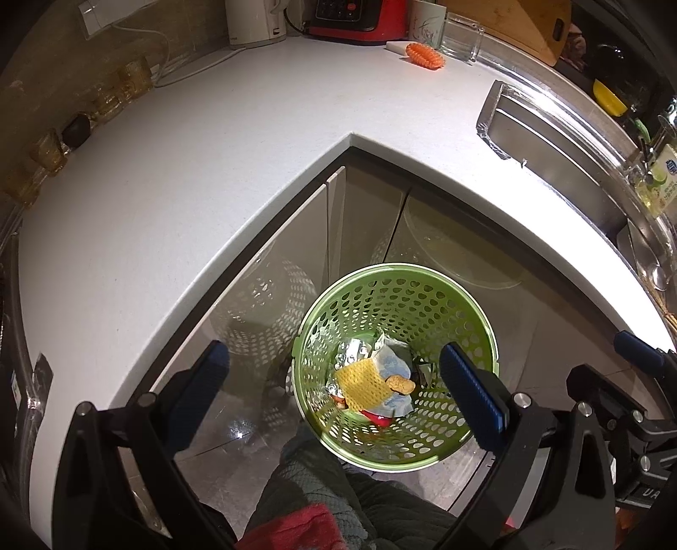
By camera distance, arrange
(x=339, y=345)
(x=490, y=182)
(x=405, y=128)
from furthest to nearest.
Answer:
(x=339, y=345) → (x=405, y=128) → (x=490, y=182)

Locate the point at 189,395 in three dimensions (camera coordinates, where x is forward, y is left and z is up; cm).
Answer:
(7.3, 5.0, -4.1)

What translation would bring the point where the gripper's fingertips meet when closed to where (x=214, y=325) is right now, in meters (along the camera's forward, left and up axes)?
(0.095, 0.112, -0.012)

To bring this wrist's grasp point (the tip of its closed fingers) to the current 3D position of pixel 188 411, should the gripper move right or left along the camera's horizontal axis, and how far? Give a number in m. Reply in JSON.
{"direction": "left", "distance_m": 0.049}

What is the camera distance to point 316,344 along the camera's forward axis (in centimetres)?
36.6

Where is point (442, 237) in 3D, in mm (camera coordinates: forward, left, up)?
(293, -132, 45)

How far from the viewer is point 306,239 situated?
31.4 centimetres

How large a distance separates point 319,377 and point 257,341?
0.149m

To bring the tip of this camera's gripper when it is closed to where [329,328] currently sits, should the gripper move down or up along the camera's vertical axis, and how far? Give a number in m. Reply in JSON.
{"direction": "down", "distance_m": 0.046}

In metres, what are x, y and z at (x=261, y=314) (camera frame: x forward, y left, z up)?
(0.307, 0.088, -0.048)

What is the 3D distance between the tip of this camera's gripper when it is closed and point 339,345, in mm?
389

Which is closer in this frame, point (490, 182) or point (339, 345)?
point (490, 182)

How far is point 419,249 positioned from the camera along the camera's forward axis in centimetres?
33.9

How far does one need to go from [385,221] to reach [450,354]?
0.260 meters

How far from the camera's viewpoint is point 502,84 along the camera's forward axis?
37.0cm

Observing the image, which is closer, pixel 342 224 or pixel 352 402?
pixel 342 224

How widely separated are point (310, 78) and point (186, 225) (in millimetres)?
290

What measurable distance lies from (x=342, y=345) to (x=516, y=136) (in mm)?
653

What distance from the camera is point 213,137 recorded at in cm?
23.7

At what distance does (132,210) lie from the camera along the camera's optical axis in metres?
0.194

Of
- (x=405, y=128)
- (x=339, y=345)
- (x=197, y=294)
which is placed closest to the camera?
(x=197, y=294)

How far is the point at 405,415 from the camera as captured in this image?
1.466ft

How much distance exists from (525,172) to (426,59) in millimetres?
307

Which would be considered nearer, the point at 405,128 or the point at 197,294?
the point at 197,294

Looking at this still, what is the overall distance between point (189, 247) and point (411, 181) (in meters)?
0.221

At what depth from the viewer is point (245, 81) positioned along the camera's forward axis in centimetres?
30.9

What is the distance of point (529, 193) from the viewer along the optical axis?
0.209m
